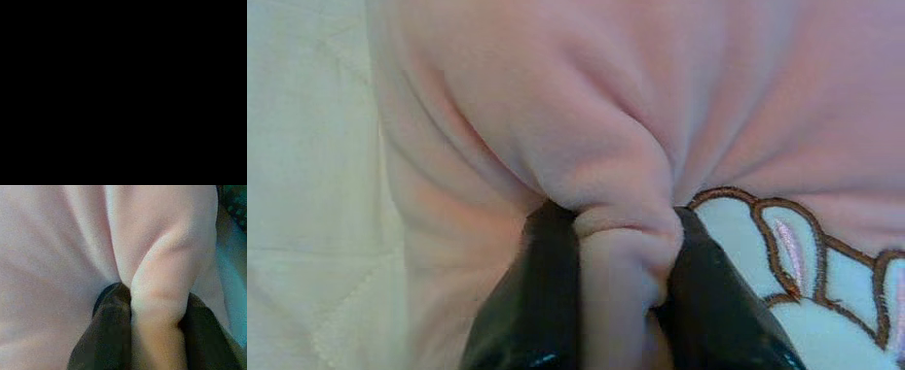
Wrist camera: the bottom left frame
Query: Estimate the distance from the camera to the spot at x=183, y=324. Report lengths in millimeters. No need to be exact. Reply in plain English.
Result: The camera is 76 millimetres from the spot at x=183, y=324.
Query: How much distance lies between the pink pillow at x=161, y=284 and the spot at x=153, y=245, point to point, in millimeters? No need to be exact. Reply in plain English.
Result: My estimate is 15 millimetres.
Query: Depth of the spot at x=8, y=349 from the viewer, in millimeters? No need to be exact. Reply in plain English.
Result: It's about 95 millimetres away.
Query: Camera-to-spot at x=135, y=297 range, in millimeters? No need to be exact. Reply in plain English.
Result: Roughly 80 millimetres from the viewpoint.
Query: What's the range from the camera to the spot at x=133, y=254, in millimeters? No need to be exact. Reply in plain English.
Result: It's roughly 87 millimetres from the lens.
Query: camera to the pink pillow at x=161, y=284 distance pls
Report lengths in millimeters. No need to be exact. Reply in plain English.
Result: It's roughly 78 millimetres from the lens.
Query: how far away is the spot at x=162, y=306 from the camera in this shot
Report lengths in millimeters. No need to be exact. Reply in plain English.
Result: It's 76 millimetres away.
